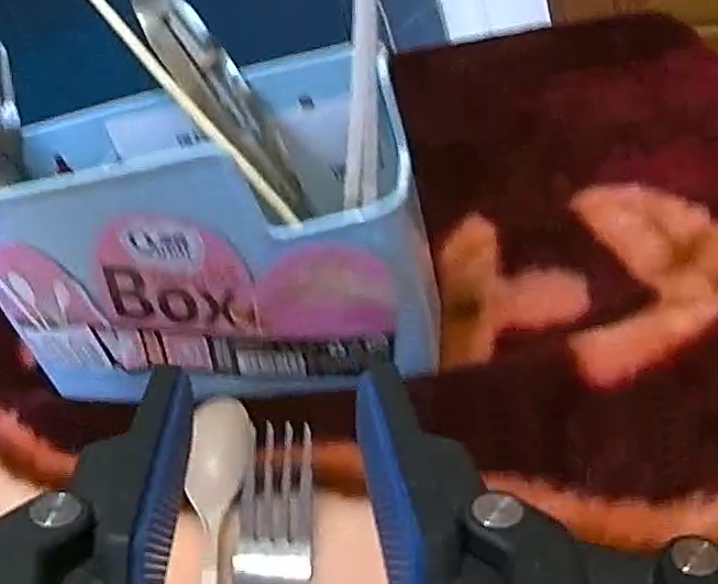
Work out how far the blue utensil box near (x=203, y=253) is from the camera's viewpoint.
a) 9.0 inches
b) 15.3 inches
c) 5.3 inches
a
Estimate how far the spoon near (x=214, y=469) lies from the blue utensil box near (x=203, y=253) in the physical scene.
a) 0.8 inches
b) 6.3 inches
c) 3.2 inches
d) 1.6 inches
c
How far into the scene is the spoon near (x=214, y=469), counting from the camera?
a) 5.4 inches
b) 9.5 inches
b
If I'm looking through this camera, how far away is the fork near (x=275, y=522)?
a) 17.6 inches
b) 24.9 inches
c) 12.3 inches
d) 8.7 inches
d
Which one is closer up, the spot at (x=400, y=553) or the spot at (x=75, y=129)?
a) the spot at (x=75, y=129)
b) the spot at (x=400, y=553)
b
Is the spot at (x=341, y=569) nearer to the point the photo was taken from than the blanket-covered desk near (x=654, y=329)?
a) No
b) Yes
b
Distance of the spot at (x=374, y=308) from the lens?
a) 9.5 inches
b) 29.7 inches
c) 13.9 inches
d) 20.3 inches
a
